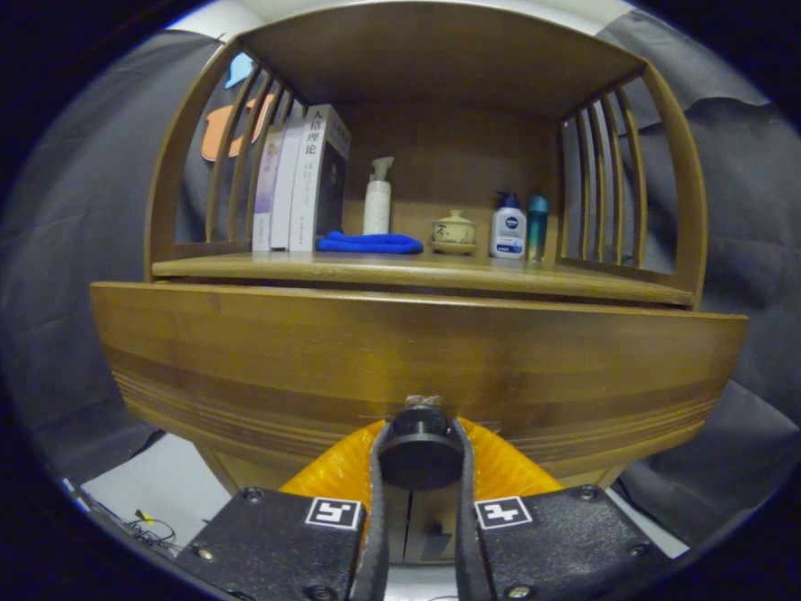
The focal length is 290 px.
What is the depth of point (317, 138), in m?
0.334
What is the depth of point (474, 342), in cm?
14.0
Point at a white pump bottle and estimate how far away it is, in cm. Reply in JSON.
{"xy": [378, 188], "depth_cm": 46.0}
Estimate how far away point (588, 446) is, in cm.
16.3
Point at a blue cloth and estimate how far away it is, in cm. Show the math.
Location: (386, 243)
Endpoints: (320, 240), (423, 244)
Span in pixels = sqrt((423 - 320)^2 + (244 - 240)^2) = 103 px
Real span ≈ 14.8 cm
Depth = focal length * real span / span in pixels = 290 * 14.8 / 103 = 41.7 cm
